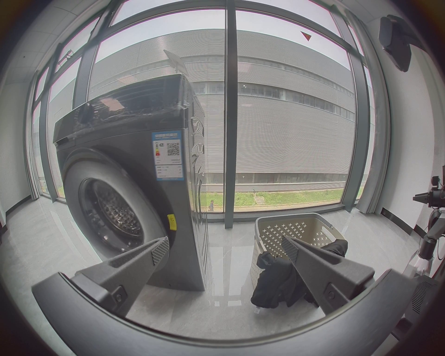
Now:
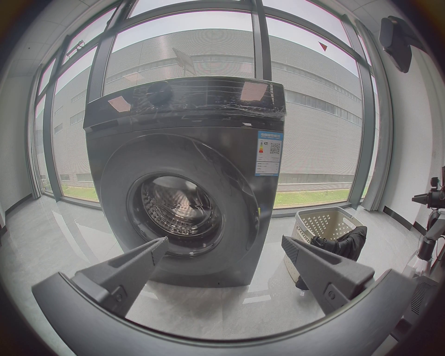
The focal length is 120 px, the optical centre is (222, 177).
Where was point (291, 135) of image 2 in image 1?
[268, 132]
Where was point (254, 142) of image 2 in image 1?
[150, 145]
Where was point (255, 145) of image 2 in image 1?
[151, 148]
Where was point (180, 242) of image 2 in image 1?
[126, 240]
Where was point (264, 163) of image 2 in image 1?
[164, 166]
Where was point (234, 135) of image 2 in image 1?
[131, 141]
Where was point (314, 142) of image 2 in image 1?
[297, 139]
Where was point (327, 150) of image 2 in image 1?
[313, 147]
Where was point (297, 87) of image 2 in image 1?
[274, 79]
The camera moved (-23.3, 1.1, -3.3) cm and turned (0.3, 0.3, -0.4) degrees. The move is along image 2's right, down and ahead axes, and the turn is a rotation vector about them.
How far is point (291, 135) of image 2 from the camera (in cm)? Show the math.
In image 1: (268, 132)
Lens distortion: too large to triangulate
Depth by eye ≈ 90.2 cm
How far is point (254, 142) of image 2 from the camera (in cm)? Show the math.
In image 1: (150, 145)
Lens distortion: too large to triangulate
Depth by eye ≈ 26.6 cm
